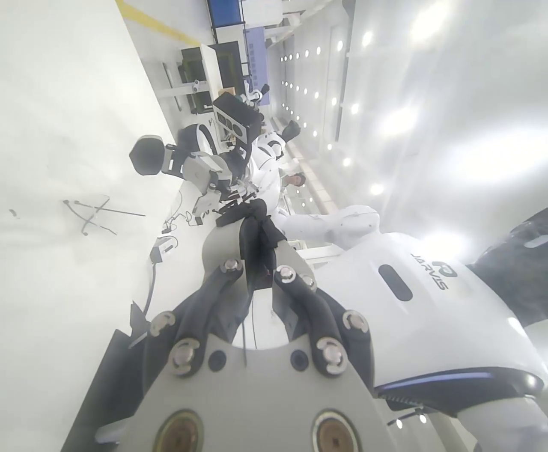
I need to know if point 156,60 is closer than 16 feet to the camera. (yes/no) Yes.
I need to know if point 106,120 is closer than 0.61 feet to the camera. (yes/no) No.
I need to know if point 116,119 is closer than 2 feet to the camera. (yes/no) Yes.
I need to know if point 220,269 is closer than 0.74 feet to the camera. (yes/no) Yes.
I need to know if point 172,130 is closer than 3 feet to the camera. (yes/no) No.
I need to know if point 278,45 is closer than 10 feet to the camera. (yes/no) No.
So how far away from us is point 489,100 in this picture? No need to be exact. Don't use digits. Nine feet.
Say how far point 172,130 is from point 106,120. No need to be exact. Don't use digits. Seven feet.
